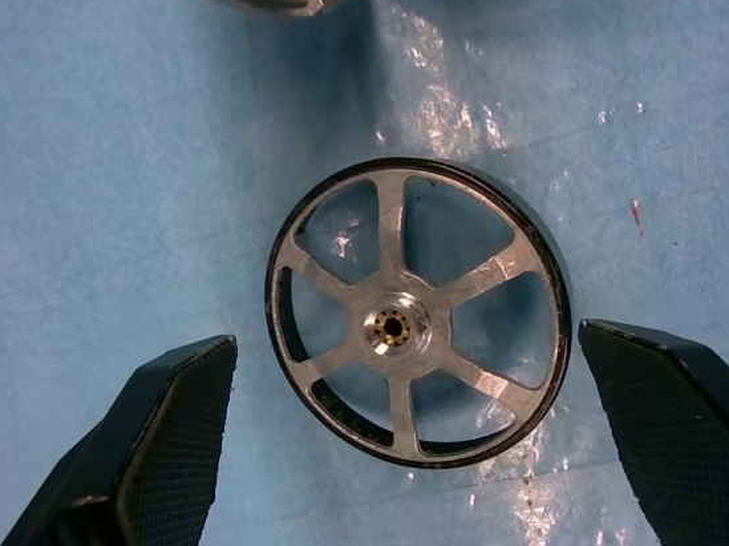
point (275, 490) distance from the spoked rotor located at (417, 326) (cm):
9.1
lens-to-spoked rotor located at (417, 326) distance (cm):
13.2
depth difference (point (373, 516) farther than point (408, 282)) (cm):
4.6
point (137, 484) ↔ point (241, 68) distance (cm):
12.9
